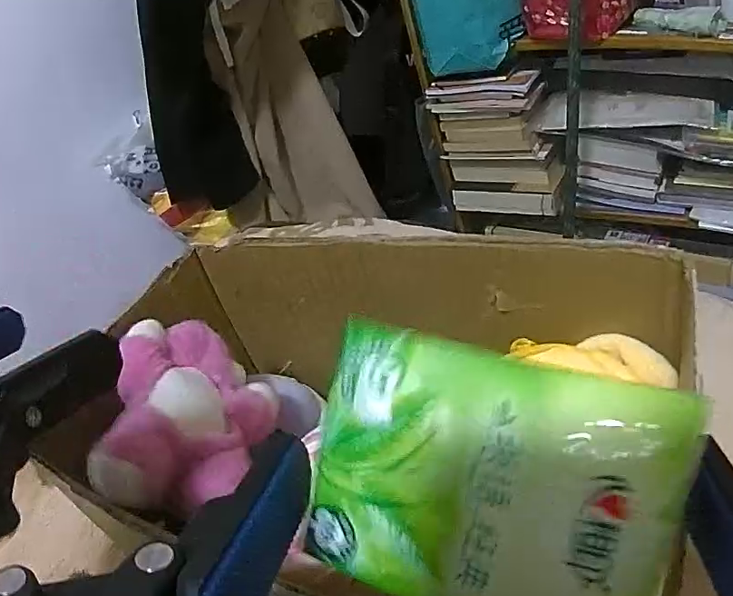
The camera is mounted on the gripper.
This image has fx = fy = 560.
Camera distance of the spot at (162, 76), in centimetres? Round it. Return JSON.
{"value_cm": 94}
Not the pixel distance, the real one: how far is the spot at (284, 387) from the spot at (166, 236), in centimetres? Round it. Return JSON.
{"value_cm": 112}
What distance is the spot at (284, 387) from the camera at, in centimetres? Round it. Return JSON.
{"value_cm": 28}
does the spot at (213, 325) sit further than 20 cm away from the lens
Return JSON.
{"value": true}
